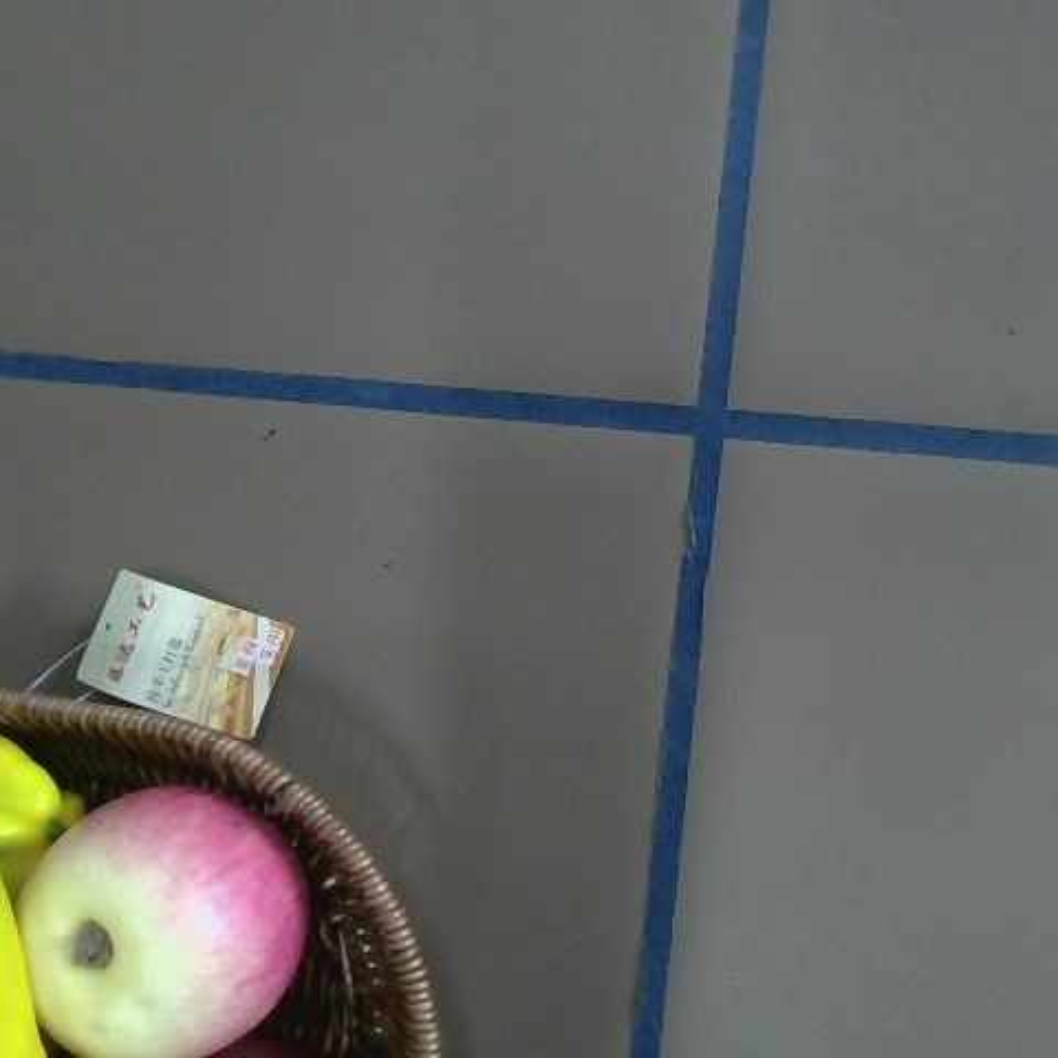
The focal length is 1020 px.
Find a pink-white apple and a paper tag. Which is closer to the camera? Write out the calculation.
Pink-white apple: at (164, 913), depth ≈ 28.6 cm
Paper tag: at (177, 651), depth ≈ 36.1 cm
Comparison: 28.6 < 36.1
Closer to the camera: pink-white apple
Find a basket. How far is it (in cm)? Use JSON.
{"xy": [358, 1001], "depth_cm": 34.4}
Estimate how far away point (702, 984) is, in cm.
34.4
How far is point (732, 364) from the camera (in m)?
0.347
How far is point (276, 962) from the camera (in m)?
0.309
